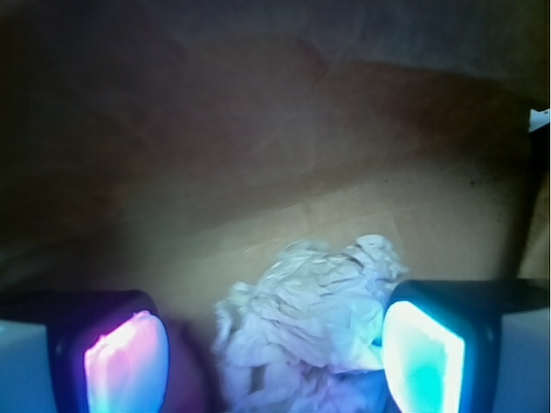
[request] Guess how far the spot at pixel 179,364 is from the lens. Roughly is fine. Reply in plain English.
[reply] The z-distance from the camera to the spot at pixel 179,364 is 9 centimeters.
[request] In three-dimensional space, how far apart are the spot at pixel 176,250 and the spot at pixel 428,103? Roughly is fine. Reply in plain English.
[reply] The actual distance between the spot at pixel 176,250 and the spot at pixel 428,103 is close to 10 centimeters.
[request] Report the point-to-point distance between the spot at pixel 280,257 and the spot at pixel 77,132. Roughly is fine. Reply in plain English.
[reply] Measured point to point, the spot at pixel 280,257 and the spot at pixel 77,132 are 7 centimeters apart.
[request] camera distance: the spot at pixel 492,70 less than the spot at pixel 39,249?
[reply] Yes
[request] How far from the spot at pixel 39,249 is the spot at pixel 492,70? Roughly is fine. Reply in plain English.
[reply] The distance from the spot at pixel 492,70 to the spot at pixel 39,249 is 15 centimeters.
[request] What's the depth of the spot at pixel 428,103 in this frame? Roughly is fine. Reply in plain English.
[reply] The camera sees the spot at pixel 428,103 at a depth of 9 centimeters.
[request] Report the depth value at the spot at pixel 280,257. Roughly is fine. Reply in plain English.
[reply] From the lens, the spot at pixel 280,257 is about 10 centimeters away.
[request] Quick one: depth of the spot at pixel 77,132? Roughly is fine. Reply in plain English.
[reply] The picture puts the spot at pixel 77,132 at a depth of 7 centimeters.
